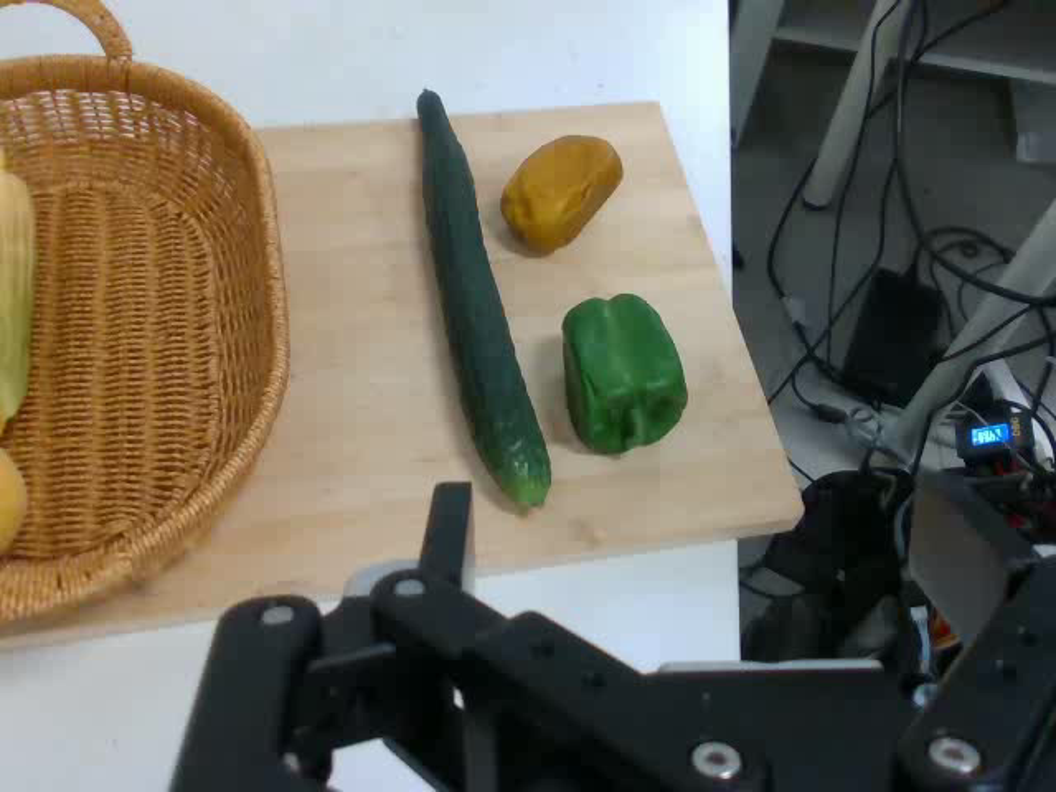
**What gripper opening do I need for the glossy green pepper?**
~67 mm.

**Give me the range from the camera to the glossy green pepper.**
~557 mm.

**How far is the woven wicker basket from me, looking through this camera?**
~576 mm.

